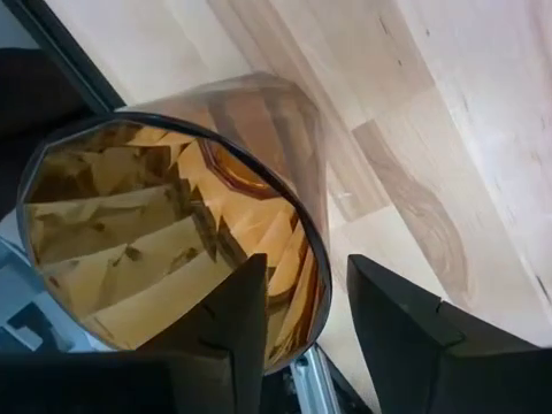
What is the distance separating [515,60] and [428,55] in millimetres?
35

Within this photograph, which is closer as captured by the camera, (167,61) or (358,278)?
(358,278)

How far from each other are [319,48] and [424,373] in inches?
5.74

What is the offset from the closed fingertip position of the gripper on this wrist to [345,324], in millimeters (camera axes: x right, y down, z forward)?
(35, 61, 144)

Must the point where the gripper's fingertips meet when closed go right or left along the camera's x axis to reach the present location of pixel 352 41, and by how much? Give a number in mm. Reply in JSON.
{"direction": "right", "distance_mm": 22}

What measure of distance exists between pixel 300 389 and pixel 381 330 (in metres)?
0.205

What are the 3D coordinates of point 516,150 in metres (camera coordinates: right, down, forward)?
(0.113, -0.027, 0.173)

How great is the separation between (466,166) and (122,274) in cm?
16.1

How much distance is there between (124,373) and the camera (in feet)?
0.114

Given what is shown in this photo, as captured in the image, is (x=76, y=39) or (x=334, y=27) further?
(x=76, y=39)

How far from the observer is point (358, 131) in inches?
7.28

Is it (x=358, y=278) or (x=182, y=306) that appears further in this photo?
(x=182, y=306)

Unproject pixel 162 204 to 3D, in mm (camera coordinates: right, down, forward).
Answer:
(-43, -1, 144)

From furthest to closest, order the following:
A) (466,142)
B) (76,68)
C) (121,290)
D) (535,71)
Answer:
(76,68), (466,142), (535,71), (121,290)

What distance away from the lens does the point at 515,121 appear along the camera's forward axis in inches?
6.55

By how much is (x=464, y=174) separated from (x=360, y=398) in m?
0.197

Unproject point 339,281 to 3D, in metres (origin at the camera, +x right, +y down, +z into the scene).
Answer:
(0.040, 0.046, 0.236)

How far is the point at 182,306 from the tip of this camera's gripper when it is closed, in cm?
5.4

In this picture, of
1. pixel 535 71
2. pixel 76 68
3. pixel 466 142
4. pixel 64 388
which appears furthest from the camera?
pixel 76 68

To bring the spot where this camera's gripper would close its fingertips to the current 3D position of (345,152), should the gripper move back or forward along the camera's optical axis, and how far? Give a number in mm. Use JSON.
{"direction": "forward", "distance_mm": 82}

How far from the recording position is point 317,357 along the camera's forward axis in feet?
0.873

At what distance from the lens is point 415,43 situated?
16.0 centimetres

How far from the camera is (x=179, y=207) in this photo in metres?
0.149

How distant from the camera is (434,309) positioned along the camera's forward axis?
0.241ft

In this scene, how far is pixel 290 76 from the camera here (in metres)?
0.178

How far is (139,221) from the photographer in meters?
0.137

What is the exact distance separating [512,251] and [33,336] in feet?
3.333
